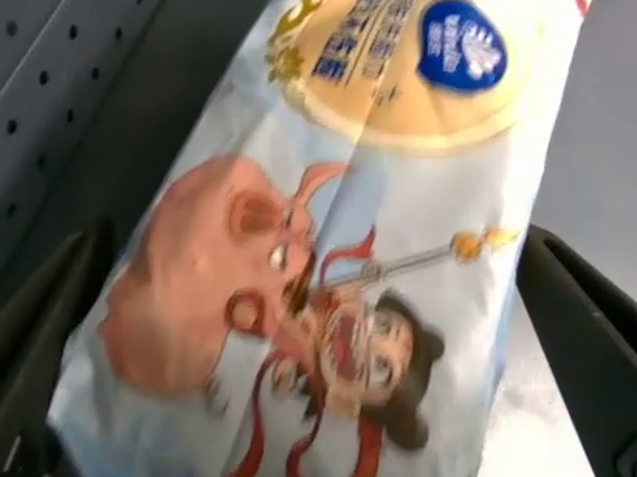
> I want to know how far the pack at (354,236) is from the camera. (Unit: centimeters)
9.7
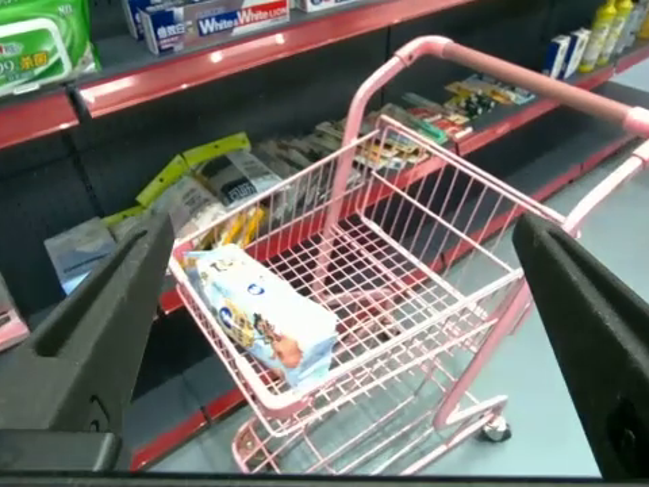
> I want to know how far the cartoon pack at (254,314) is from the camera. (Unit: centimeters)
57.1
